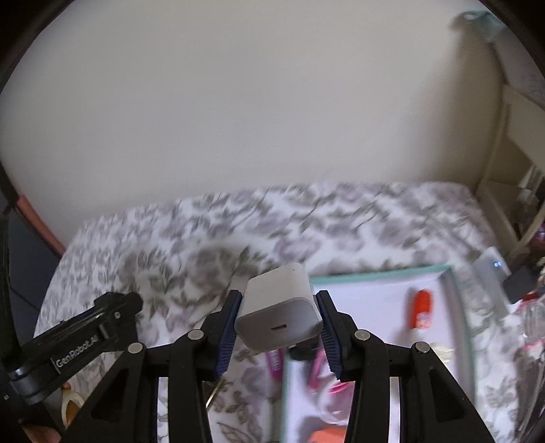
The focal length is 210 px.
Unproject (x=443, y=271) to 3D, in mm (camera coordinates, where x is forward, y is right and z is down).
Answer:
(222, 234, 44)

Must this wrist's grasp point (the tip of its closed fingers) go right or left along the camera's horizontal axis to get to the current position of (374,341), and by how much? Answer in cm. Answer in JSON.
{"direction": "right", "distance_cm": 3.8}

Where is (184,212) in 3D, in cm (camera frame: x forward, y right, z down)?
(43.2, -20.5, -6.1)

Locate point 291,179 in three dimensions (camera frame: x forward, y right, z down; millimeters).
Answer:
(415, 31, -123)

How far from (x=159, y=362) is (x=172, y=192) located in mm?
490

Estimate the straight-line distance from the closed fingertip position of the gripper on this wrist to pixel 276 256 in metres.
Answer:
0.183

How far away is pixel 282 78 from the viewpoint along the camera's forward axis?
0.271 metres

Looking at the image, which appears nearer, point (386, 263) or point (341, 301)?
point (341, 301)

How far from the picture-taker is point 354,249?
0.967ft

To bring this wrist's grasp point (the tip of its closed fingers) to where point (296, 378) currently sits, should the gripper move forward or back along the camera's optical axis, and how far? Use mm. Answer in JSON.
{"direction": "forward", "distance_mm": 72}

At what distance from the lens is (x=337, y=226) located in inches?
12.84

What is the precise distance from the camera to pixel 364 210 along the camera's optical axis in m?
0.337

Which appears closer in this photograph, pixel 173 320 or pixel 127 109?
pixel 173 320

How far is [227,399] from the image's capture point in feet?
0.646

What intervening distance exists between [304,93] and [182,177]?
1.052 ft

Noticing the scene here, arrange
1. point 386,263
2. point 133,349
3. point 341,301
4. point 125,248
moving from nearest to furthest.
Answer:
point 133,349
point 341,301
point 386,263
point 125,248

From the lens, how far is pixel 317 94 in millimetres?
286

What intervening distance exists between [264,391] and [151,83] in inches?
21.27

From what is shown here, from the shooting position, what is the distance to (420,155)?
33.3cm

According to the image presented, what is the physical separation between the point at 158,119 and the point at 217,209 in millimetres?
239

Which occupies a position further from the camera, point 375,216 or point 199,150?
point 199,150

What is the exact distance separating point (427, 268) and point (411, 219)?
0.377 ft

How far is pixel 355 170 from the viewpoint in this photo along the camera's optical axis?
384 millimetres

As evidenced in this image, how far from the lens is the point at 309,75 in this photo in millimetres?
262

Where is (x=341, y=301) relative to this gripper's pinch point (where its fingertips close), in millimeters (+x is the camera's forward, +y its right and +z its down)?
(119, 82, 41)

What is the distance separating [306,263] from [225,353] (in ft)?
0.747

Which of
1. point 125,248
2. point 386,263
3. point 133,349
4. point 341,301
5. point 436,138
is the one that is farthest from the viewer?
point 125,248
